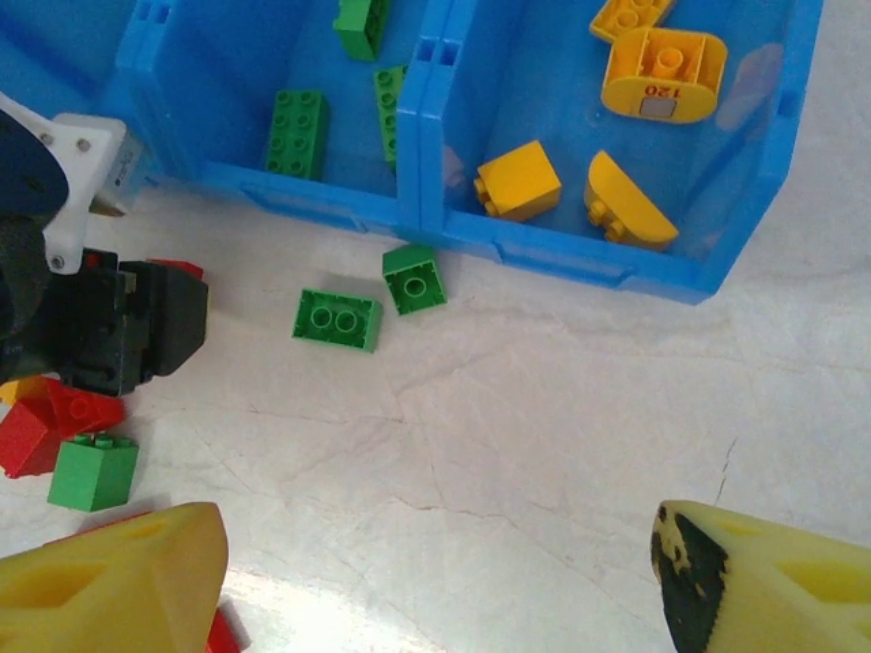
Operator: For the green lego at (91, 479) to stay on its side of the gripper but get farther away, must it move left or right in the camera's view?
Robot: Left.
Operator: To have a horizontal scan of the image reach the green brick at (301, 116) only after the green lego at (91, 479), should it begin at the left or right edge?
Robot: Left.
